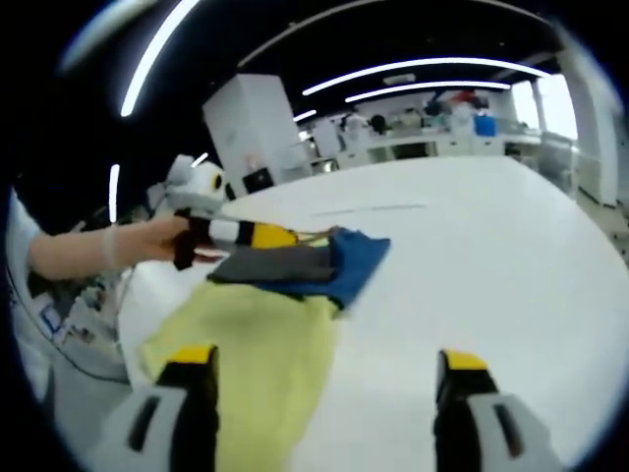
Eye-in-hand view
What distance separates the surface at x=264, y=171 from the surface at x=448, y=375?
1: 2894 millimetres
2: 4458 millimetres
3: 10579 millimetres
4: 6867 millimetres
1
whats closer to the camera the surface at x=196, y=292 or the surface at x=311, y=228
1: the surface at x=196, y=292
2: the surface at x=311, y=228
1
Looking at this photo, what's the depth of the surface at x=448, y=375?
1: 29 millimetres
2: 45 millimetres
3: 69 millimetres
3
Need depth of the surface at x=264, y=171 from the camera.
1: 2571 millimetres
2: 4017 millimetres
3: 6278 millimetres
1
How far are the surface at x=436, y=331 and the surface at x=488, y=318 from each other?
1: 58 millimetres
2: 28 millimetres
3: 40 millimetres
1
Is the gap between the camera and the surface at x=488, y=318 smaller than 250 millimetres?
1: Yes
2: No
1
